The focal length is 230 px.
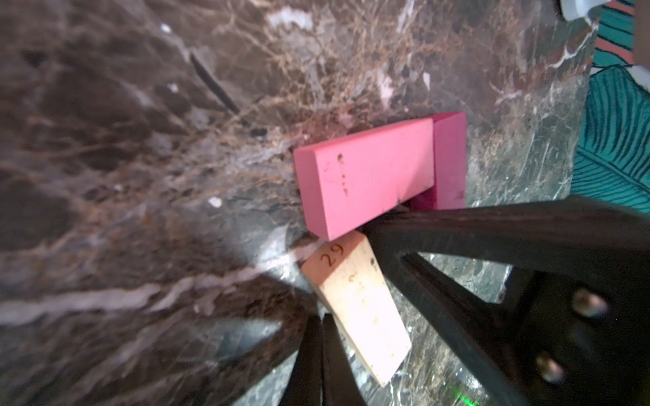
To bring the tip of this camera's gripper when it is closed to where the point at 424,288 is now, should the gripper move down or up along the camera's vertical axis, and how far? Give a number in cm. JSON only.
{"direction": "up", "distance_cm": 1.8}

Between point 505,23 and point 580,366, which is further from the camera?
point 505,23

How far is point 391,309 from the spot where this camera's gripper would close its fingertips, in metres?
0.032

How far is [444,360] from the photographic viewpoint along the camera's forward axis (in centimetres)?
18.2

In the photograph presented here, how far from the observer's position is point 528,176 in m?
0.223

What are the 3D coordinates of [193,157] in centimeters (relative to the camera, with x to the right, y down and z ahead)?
(-3.4, -1.0, 6.2)

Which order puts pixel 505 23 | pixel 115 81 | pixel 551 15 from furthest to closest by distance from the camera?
pixel 551 15 > pixel 505 23 > pixel 115 81

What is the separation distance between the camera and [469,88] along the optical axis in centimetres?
13.6

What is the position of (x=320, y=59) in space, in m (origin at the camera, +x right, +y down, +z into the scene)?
(0.000, -0.045, 0.079)

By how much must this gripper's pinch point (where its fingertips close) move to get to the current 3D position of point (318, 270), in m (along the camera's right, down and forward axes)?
(0.000, -0.025, -0.013)

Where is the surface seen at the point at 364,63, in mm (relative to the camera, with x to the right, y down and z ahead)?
(18, -49, 89)

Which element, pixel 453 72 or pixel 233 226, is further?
pixel 453 72

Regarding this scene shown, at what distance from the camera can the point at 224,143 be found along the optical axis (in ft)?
0.217

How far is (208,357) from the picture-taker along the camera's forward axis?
7.4 cm

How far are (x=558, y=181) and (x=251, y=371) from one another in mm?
401

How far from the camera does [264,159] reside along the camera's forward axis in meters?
0.074

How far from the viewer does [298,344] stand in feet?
0.310

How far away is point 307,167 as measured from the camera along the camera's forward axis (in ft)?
0.238

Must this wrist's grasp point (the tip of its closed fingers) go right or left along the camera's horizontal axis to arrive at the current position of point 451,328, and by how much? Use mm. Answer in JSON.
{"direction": "right", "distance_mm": 47}

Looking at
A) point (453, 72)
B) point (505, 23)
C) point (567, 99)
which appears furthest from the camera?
point (567, 99)

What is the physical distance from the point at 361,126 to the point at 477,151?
11.0 cm

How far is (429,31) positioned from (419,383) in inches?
8.23

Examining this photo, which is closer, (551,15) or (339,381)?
(339,381)

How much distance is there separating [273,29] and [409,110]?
70 millimetres

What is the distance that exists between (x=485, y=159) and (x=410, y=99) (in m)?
0.097

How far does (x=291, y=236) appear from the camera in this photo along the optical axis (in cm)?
8.4

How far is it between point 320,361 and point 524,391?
0.061 meters
